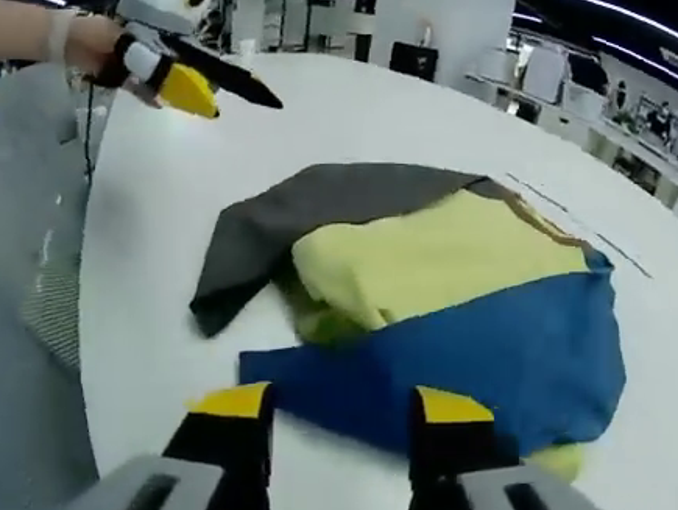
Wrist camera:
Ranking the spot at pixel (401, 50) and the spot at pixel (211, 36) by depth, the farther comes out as the spot at pixel (211, 36).
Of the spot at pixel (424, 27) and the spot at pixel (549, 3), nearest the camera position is the spot at pixel (424, 27).
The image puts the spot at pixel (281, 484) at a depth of 0.4 ft.
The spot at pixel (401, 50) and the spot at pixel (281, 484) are 9.7 ft apart.
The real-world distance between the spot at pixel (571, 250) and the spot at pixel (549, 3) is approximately 20.7 ft.
